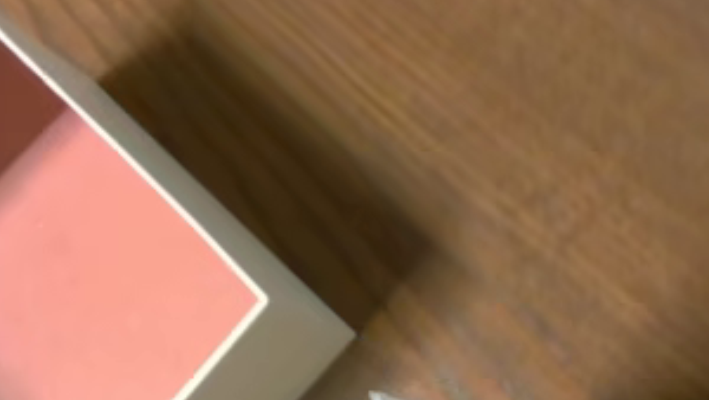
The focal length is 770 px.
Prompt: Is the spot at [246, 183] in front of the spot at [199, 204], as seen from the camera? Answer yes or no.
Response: no

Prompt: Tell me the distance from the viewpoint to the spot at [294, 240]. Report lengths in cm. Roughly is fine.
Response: approx. 35 centimeters

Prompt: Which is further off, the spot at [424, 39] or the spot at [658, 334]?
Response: the spot at [424, 39]

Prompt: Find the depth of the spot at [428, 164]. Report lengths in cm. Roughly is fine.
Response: approx. 34 centimeters

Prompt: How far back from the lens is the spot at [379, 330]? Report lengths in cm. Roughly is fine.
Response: approx. 33 centimeters

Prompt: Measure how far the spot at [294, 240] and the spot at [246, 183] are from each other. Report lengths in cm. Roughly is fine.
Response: approx. 4 centimeters

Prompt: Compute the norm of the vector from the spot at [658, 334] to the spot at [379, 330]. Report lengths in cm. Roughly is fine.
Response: approx. 12 centimeters

